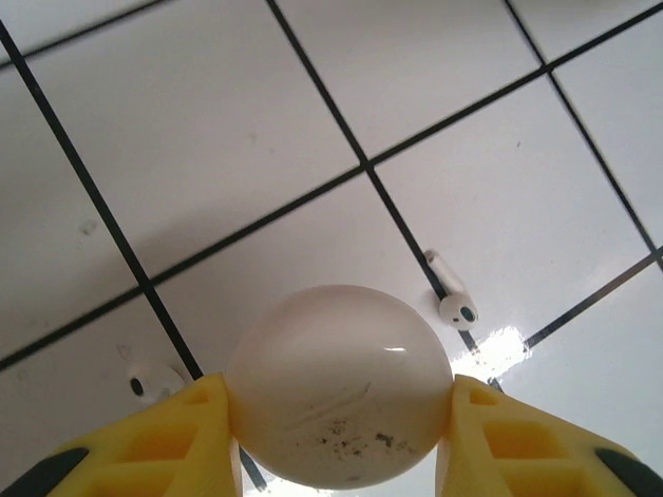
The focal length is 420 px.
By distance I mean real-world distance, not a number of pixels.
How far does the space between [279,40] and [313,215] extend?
0.076 m

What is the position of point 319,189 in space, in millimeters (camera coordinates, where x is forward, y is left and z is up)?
(171, 5, 24)

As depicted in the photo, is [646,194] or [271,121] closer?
[271,121]

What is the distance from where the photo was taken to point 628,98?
0.652 ft

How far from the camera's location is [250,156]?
6.61 inches

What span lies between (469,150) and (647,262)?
0.099m

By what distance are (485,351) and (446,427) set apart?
101 millimetres

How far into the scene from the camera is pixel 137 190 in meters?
0.160

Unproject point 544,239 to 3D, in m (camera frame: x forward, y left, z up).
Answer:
(0.184, -0.094, 0.004)

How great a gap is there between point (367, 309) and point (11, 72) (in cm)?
16.9

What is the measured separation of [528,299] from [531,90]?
9.5 centimetres

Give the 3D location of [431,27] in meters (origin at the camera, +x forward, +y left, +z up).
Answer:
(0.186, -0.044, 0.098)

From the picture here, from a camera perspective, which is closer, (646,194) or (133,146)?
(133,146)

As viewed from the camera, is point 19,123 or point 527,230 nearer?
point 19,123

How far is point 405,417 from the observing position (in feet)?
0.269

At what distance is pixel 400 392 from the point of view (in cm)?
7.9

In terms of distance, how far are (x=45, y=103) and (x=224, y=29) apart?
0.247ft

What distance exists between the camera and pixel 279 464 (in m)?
0.085

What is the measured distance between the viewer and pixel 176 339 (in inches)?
6.15

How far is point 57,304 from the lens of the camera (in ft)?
0.496

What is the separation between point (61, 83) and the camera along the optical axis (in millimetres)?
159
